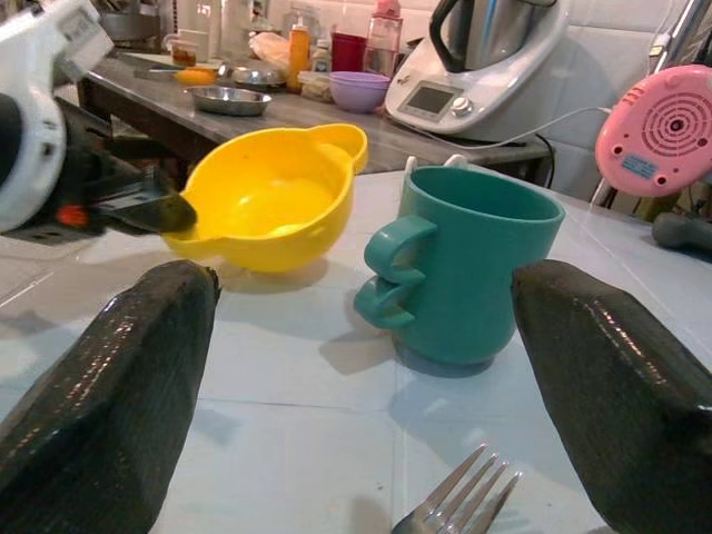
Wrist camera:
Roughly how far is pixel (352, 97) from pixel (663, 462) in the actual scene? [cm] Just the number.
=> 104
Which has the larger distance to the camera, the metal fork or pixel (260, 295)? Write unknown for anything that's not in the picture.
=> pixel (260, 295)
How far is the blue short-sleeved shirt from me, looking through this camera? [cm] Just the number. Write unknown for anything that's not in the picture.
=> unknown
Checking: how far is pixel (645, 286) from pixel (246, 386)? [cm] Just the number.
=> 35
